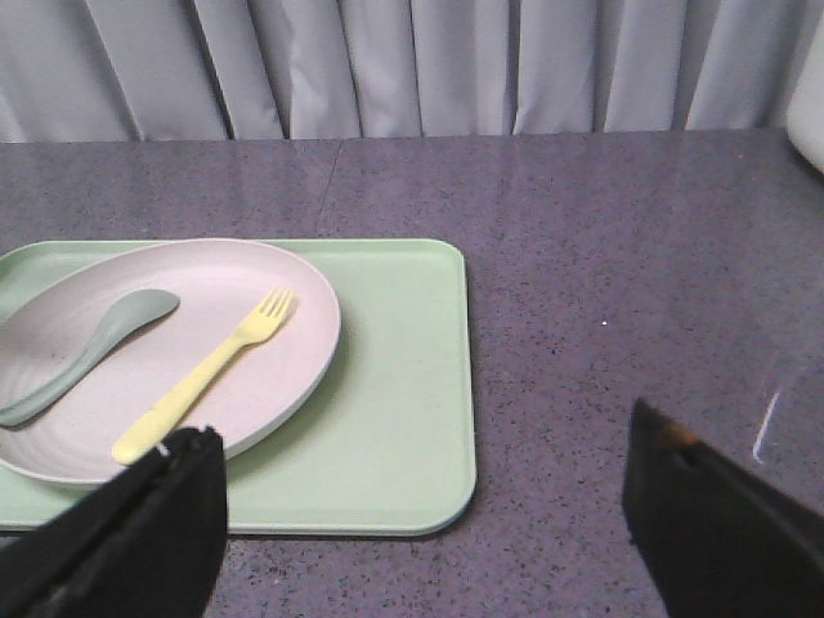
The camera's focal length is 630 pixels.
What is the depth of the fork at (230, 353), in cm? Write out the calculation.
Real span ≈ 16.1 cm
Edges: (117, 461), (293, 293)
Span in the image = √((293 - 117)² + (461 - 293)²) = 243 px
Distance from the camera = focal length · real span / span in the image = 630 · 16.1 / 243 = 41.7 cm
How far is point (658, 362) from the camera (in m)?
0.412
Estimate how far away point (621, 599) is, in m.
0.292
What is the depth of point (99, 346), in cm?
42.2
